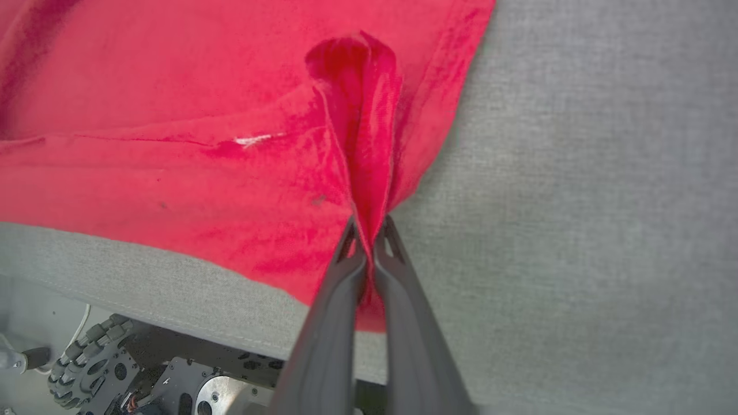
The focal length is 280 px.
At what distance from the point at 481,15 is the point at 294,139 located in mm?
106

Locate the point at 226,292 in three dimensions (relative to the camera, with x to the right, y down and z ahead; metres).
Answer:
(-0.085, 0.053, 0.168)

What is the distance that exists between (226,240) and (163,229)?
47 millimetres

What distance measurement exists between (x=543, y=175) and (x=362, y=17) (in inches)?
4.57

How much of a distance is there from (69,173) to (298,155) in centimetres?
17.0

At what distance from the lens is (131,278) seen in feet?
0.610

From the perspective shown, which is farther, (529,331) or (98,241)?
(98,241)

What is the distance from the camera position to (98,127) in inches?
7.16

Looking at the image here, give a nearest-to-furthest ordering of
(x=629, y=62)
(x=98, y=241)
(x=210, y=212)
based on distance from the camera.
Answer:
(x=629, y=62) < (x=210, y=212) < (x=98, y=241)

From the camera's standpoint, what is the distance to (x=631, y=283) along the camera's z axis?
117 millimetres

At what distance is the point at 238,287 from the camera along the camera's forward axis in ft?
0.543

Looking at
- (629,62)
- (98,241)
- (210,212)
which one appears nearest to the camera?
(629,62)

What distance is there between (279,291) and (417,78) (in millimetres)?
134

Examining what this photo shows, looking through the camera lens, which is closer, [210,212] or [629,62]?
[629,62]

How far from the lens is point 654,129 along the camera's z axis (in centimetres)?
11.5

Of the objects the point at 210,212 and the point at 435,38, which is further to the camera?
the point at 210,212

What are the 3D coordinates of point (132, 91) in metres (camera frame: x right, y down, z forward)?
(-0.151, -0.073, 0.176)

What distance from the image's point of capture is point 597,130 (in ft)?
0.392

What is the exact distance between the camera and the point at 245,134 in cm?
15.1

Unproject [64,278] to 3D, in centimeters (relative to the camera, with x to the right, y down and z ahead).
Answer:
(-23.1, 5.7, 20.3)

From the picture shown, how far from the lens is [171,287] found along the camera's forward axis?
0.178 meters

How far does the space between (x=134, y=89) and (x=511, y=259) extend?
242 millimetres

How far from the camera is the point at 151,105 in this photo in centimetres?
17.2
